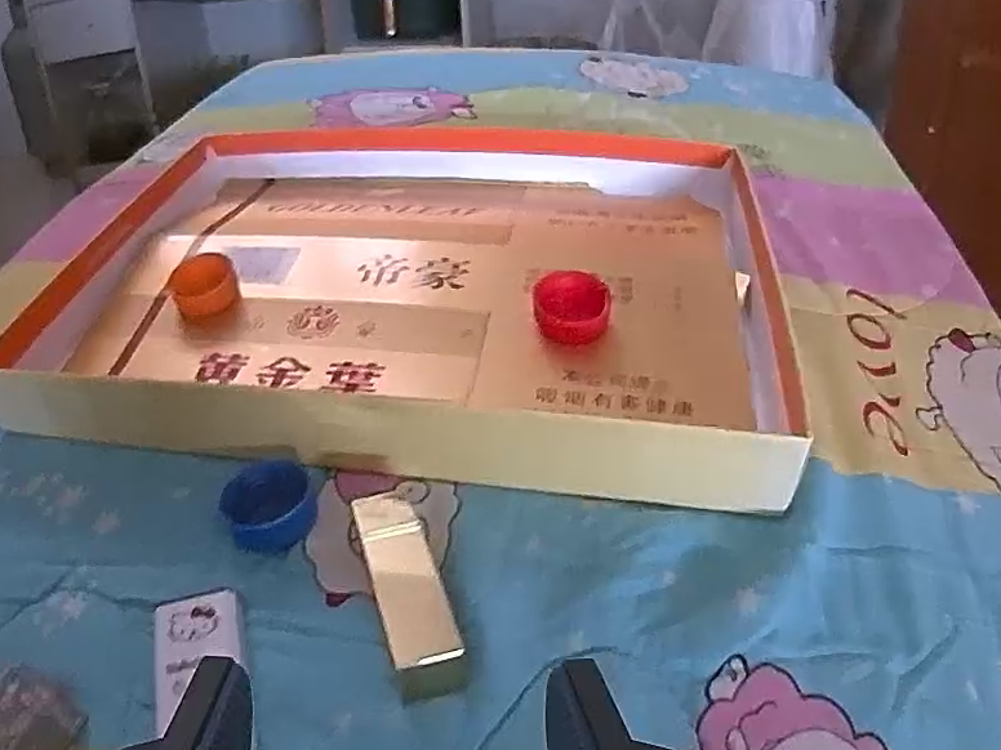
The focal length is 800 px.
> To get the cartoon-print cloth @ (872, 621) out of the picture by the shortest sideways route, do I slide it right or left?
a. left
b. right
b. right
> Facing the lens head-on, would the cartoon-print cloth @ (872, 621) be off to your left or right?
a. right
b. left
b. left
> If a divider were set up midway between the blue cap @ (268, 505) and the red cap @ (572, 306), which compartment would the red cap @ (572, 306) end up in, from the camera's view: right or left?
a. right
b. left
a. right
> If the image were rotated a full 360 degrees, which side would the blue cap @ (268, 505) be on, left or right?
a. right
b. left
b. left
